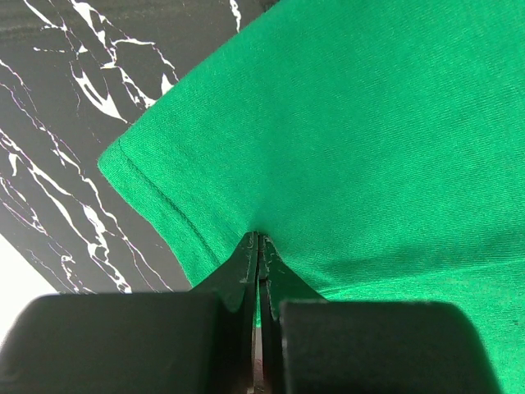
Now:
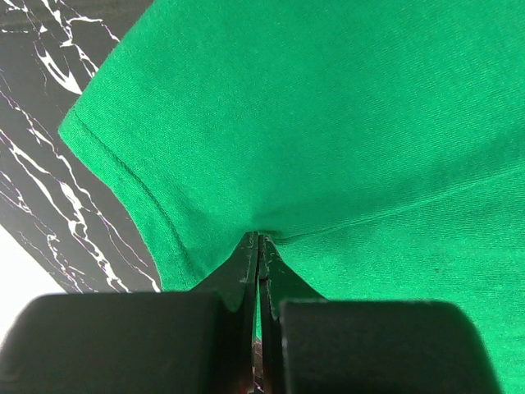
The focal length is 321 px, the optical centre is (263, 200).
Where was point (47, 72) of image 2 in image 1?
[81, 94]
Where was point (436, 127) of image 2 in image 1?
out of view
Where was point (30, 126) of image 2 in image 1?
[55, 147]
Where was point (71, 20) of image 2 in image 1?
[117, 41]
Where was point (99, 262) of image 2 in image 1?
[119, 285]
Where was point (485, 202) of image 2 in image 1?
out of view
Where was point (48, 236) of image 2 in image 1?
[63, 257]
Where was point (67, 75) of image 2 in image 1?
[105, 97]
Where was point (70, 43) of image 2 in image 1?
[112, 65]
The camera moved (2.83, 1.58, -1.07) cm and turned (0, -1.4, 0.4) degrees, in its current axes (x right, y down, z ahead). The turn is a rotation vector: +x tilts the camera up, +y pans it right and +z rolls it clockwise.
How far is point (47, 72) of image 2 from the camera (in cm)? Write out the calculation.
Same point in image 1: (81, 94)
Lens distortion: small
Corrected for the turn = (81, 94) rotated by (0, 1.4, -0.4) degrees = (91, 97)
Disparity in x = 91 - 47 = 44 px
Pixels from centre = 91 - 263 = -172 px
Depth = (focal length × move right - pixels from centre × move ahead) / disparity = (321 × 2.83 - (-172) × (-1.07)) / 44 = (908.43 - 184.04) / 44 = 724.39 / 44 = 16.5 cm
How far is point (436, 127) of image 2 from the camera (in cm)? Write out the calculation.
Same point in image 1: out of view, so can't triangulate
Depth by eye ≈ 9.8 cm
